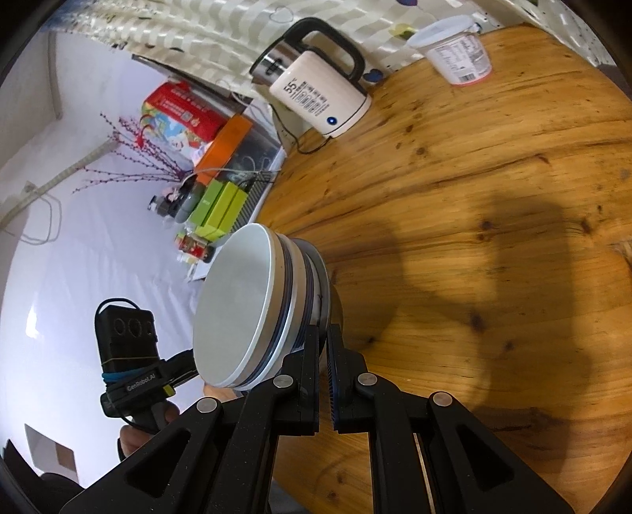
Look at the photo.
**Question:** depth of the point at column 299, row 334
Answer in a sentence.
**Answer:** The estimated depth of the point at column 299, row 334 from the camera is 0.121 m.

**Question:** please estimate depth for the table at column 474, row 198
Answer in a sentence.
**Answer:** The camera is separated from the table at column 474, row 198 by 0.175 m.

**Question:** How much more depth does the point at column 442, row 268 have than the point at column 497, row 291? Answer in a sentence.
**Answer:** The distance from the camera to the point at column 442, row 268 exceeds that to the point at column 497, row 291 by 0.045 m.

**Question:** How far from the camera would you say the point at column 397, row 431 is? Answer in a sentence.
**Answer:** The distance from the camera to the point at column 397, row 431 is 0.051 m.

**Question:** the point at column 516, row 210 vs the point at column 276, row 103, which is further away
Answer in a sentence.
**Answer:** Checking the point at column 516, row 210 against the point at column 276, row 103, the farther from the camera turns out to be the point at column 276, row 103.

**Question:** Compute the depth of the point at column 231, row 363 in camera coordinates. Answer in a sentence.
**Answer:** Relative to the camera, the point at column 231, row 363 sits at a depth of 0.144 m.

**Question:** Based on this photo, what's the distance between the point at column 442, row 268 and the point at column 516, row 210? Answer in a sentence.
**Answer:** The distance from the point at column 442, row 268 to the point at column 516, row 210 is 0.081 m.

